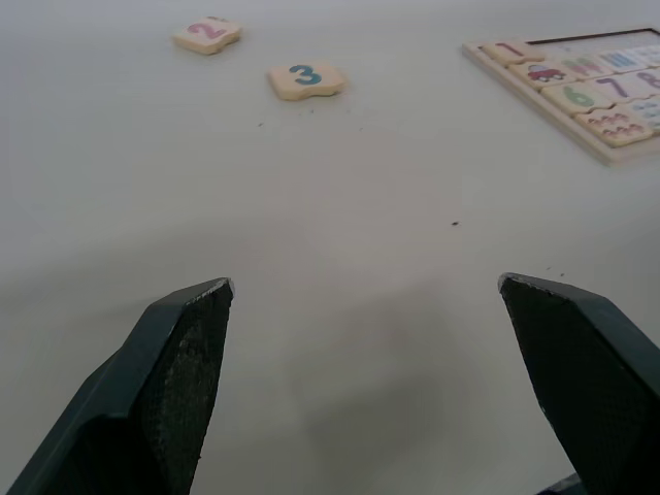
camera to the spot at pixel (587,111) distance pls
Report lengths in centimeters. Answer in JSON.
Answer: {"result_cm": 21.9}
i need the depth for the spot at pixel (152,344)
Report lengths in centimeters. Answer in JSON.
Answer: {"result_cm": 6.4}
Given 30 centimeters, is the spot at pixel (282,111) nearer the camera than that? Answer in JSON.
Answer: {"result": true}
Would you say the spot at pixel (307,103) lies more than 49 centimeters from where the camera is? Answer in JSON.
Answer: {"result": false}
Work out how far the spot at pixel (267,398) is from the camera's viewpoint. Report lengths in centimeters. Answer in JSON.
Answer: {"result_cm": 10.6}
